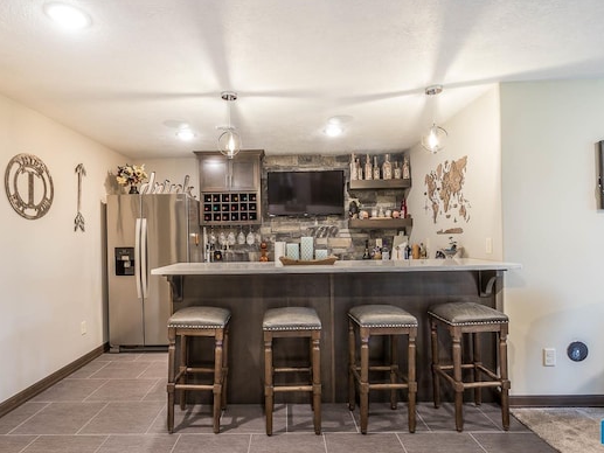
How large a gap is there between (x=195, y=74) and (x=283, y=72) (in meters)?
0.59

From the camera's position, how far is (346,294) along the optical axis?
276cm

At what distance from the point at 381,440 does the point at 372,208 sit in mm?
3291

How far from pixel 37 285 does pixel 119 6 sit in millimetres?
2407

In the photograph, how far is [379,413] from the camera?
2.59 m

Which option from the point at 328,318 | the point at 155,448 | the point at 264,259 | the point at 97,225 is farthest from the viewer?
the point at 264,259

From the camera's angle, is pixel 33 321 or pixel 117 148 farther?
pixel 117 148

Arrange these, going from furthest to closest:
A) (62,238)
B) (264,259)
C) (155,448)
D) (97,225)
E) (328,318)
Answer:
(264,259), (97,225), (62,238), (328,318), (155,448)

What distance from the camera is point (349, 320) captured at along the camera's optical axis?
2.66 meters

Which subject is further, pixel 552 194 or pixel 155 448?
pixel 552 194

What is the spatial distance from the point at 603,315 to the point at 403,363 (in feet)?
4.76

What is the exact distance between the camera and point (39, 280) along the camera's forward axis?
9.67 feet

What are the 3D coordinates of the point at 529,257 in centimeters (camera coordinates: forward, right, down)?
(277, 165, 23)

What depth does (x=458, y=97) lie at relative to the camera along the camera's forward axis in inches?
119

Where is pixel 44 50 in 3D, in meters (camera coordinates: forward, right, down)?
(2.04, -1.49, -1.02)

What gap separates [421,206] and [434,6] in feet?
9.40

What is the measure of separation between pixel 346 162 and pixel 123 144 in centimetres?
282

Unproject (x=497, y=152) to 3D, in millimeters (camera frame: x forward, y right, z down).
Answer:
(2820, 1439, -548)

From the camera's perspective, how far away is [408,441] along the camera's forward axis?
7.34 ft

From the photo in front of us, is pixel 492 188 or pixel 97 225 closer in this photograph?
pixel 492 188

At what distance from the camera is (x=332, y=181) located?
4933 mm

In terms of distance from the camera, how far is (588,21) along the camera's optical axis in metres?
2.04

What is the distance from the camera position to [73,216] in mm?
3492
